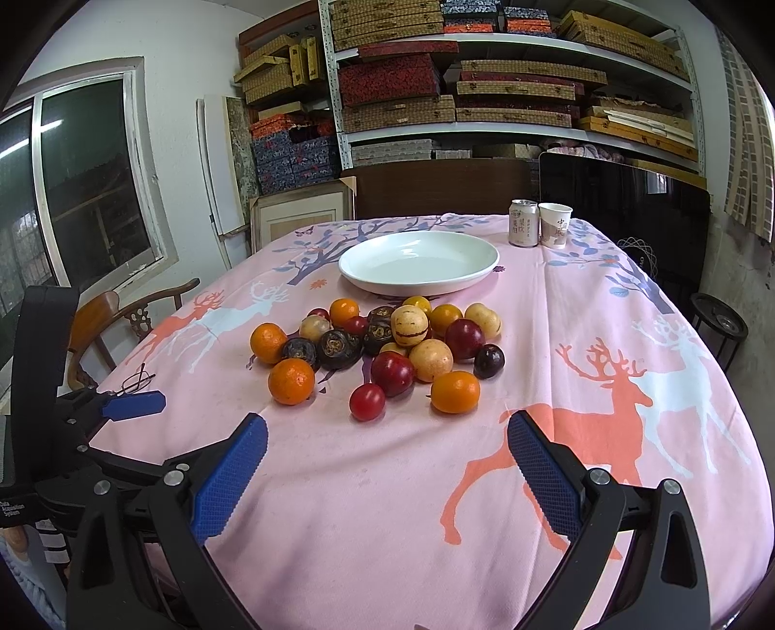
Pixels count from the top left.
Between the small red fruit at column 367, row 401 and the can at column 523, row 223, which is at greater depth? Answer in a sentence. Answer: In terms of distance to the camera, between the small red fruit at column 367, row 401 and the can at column 523, row 223 the larger belongs to the can.
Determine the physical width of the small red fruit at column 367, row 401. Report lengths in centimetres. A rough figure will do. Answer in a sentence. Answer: The physical width of the small red fruit at column 367, row 401 comes out to 3 centimetres.
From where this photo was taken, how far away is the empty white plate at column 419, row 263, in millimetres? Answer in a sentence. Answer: Along the camera's viewing axis, the empty white plate at column 419, row 263 is 504 millimetres out.
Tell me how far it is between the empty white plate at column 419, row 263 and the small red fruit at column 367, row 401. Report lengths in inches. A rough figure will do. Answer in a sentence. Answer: Measured in 3D, the distance from the empty white plate at column 419, row 263 to the small red fruit at column 367, row 401 is 13 inches.
